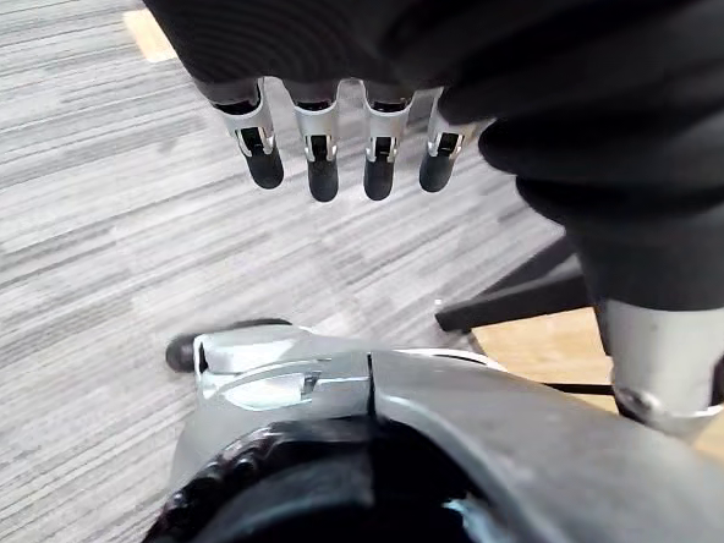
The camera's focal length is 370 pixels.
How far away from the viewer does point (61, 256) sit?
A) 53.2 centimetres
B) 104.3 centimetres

A

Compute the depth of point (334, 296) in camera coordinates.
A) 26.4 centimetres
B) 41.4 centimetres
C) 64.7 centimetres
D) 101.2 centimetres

C

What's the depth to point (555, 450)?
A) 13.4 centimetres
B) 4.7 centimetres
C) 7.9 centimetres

C

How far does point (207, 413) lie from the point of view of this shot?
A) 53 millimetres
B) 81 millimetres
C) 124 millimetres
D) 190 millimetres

D

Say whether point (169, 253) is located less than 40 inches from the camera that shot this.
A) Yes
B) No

A

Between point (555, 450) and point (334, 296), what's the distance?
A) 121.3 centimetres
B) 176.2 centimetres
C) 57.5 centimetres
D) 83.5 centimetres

C

